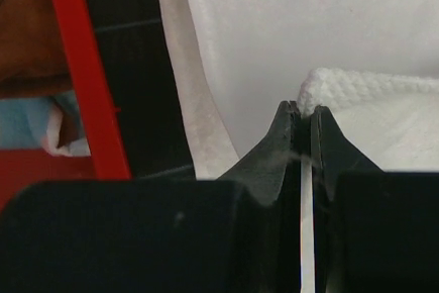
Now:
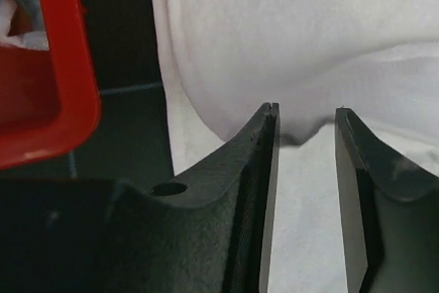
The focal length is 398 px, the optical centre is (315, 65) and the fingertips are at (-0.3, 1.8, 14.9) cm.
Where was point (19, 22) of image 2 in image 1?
[65, 131]
